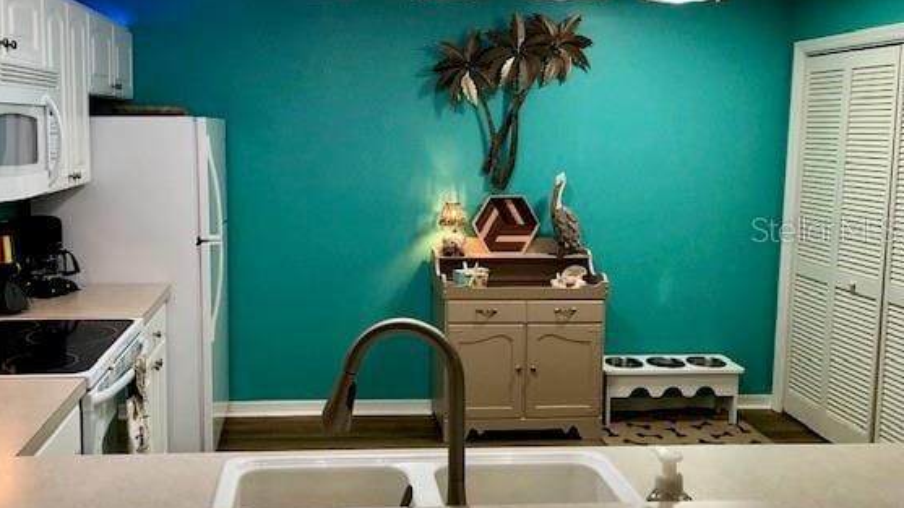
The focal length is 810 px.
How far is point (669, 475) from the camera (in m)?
1.355
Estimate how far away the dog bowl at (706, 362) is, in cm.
450.4
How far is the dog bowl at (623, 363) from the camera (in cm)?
447.7
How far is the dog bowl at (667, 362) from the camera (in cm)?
446.5
